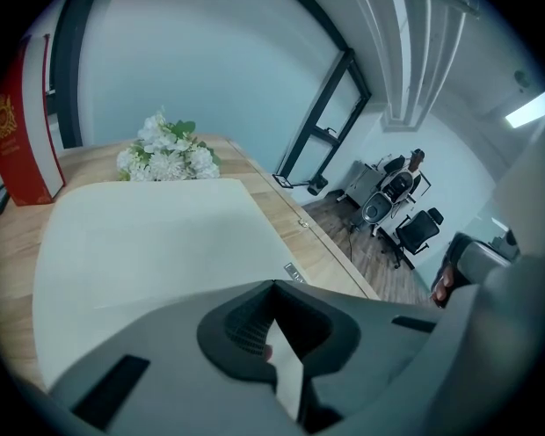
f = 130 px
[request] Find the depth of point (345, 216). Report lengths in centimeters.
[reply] 215.8 centimeters
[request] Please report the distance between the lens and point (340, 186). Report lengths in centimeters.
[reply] 256.1 centimeters
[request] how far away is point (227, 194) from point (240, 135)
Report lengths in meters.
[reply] 0.940 meters
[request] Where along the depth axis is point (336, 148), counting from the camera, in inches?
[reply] 70.2 inches
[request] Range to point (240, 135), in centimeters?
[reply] 87.5 centimeters
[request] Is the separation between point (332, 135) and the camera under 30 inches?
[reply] no
